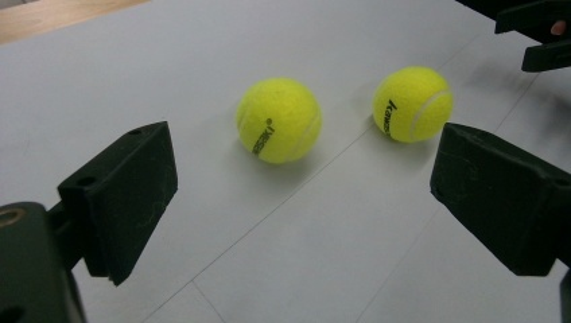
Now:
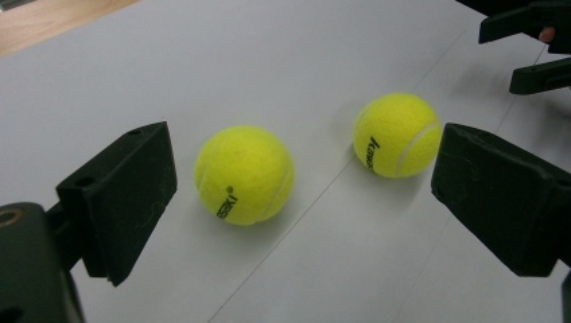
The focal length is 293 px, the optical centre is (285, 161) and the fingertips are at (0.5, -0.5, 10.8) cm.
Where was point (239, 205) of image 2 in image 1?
[275, 136]
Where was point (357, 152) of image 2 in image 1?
[376, 118]
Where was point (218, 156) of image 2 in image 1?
[261, 95]
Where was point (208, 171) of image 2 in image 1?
[251, 107]
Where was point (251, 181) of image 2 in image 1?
[287, 115]
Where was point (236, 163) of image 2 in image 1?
[276, 100]
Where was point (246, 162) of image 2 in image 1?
[284, 100]
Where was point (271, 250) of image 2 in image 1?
[295, 191]
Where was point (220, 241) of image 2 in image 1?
[251, 178]
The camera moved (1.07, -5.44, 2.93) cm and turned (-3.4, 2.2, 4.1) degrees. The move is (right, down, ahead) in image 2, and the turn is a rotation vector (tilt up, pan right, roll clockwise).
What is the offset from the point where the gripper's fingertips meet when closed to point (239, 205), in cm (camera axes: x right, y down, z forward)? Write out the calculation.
Same point in image 1: (275, 136)
Lens distortion: small
Without the rotation = (275, 136) rotated by (3.4, -2.2, -4.1) degrees = (261, 120)
Shift in y = 120 - 205 = -85 px
Pixels from centre = 120 - 161 = -41 px
Depth = (focal length × move down - pixels from centre × move ahead) / shift = (293 × (-5.44) - (-41) × 2.93) / (-85) = (-1593.92 - (-120.13)) / (-85) = -1473.79 / (-85) = 17.3 cm
Right of the camera = (x - centre x) × depth / focal length = (239 - 285) × 17.3 / 293 = -2.7 cm
Down from the camera = (y - centre y) × depth / focal length = (205 - 161) × 17.3 / 293 = 2.6 cm
From the fingertips = (right, down, depth) - fingertips = (-2.7, 2.6, 17.3) - (0.5, -0.5, 10.8) = (-3.2, 3.1, 6.5) cm
Between the fingers? no
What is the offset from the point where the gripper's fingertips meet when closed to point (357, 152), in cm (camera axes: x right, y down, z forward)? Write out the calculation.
Same point in image 1: (376, 118)
Lens distortion: small
Without the rotation = (376, 118) rotated by (3.4, -2.2, -4.1) degrees = (361, 95)
Shift in y = 95 - 152 = -57 px
Pixels from centre = 95 - 161 = -66 px
Depth = (focal length × move down - pixels from centre × move ahead) / shift = (293 × (-5.44) - (-66) × 2.93) / (-57) = (-1593.92 - (-193.38)) / (-57) = -1400.54 / (-57) = 24.6 cm
Right of the camera = (x - centre x) × depth / focal length = (357 - 285) × 24.6 / 293 = 6.0 cm
Down from the camera = (y - centre y) × depth / focal length = (152 - 161) × 24.6 / 293 = -0.8 cm
From the fingertips = (right, down, depth) - fingertips = (6.0, -0.8, 24.6) - (0.5, -0.5, 10.8) = (5.5, -0.3, 13.8) cm
Between the fingers? no
